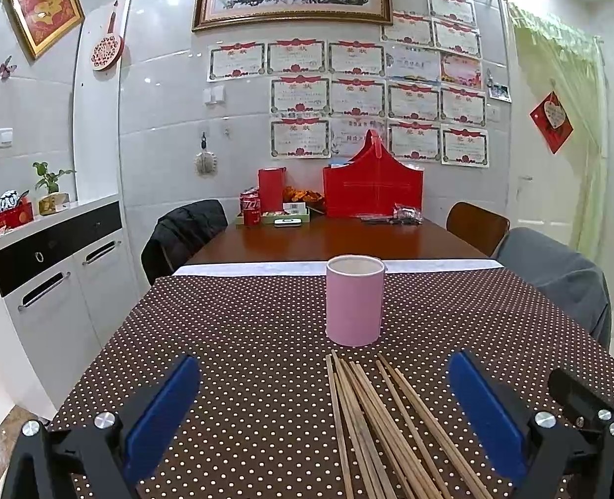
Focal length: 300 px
Point (x=143, y=415) has a depth from the camera of 0.2 ft.
Point (x=249, y=135) has a depth from the camera of 4.5 ft.
Looking through the camera, point (x=309, y=330) is about 1.4 ft away.
Point (x=362, y=110) and point (x=391, y=78) sit about 0.8 ft from each other.
Point (x=105, y=203) and point (x=365, y=75) are 4.6 ft apart.
The distance between the camera and point (x=391, y=78) comes out to 4.2 ft.
